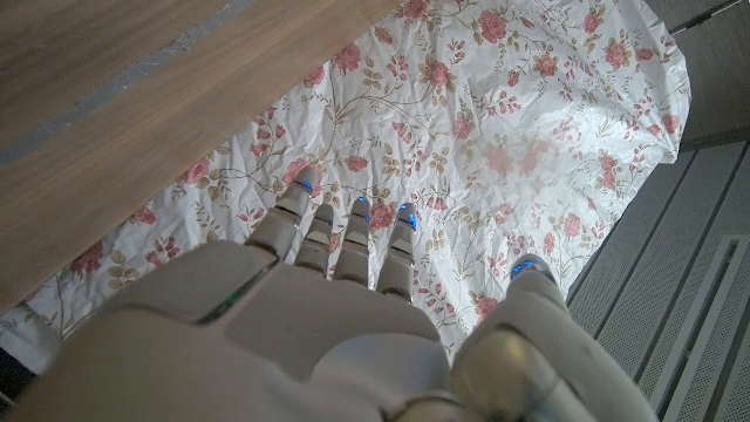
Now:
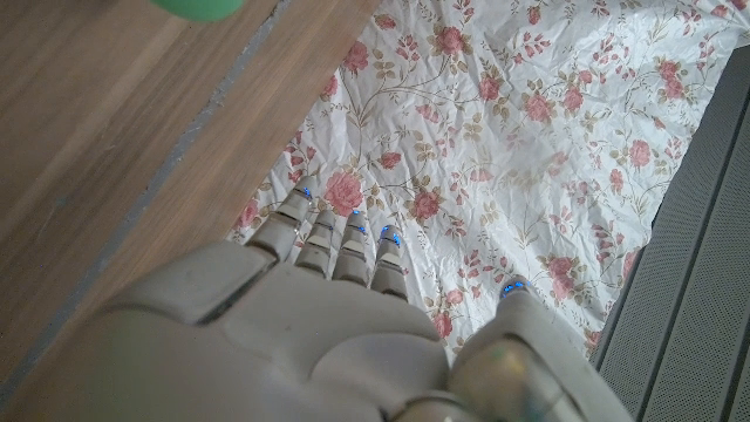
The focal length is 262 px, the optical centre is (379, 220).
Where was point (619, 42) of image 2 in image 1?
[575, 126]
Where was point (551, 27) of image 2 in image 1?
[524, 94]
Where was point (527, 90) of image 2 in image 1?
[493, 141]
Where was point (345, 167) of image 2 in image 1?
[311, 156]
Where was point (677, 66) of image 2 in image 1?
[615, 162]
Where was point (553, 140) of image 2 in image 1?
[505, 191]
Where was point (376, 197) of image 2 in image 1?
[335, 194]
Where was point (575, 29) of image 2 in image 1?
[543, 103]
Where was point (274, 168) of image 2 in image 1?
[238, 134]
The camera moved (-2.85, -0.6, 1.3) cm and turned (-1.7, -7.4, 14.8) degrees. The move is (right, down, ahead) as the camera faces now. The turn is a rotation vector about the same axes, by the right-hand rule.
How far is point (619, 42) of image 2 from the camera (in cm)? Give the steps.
Match in image 1: (575, 126)
Lens distortion: small, but non-square pixels can throw off triangulation
Depth ≈ 60.5 cm
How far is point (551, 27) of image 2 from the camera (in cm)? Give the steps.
Match in image 1: (524, 94)
Lens distortion: small, but non-square pixels can throw off triangulation
Depth ≈ 57.4 cm
